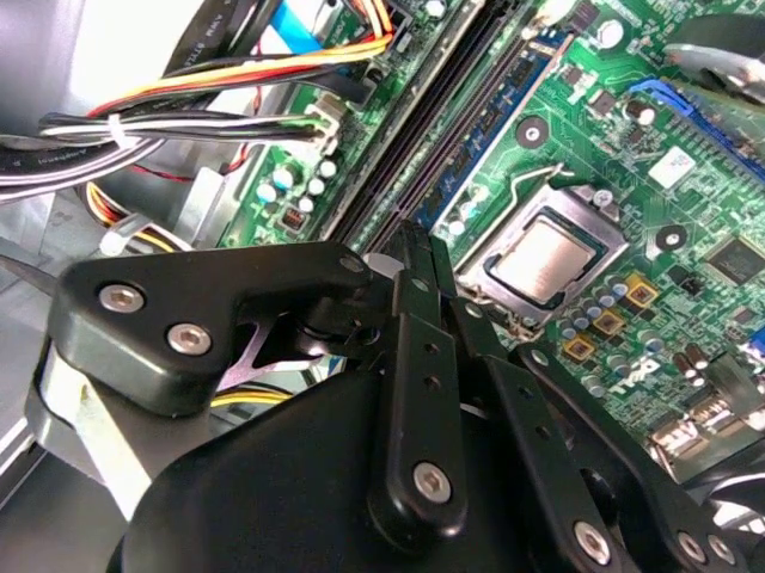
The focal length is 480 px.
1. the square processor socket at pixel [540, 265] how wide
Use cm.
I'd put it at 3.3 centimeters.
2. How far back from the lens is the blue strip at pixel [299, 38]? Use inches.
That's 5.1 inches.
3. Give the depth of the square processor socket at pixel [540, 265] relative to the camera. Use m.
0.197 meters from the camera.
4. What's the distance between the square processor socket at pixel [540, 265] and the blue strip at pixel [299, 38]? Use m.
My estimate is 0.127 meters.
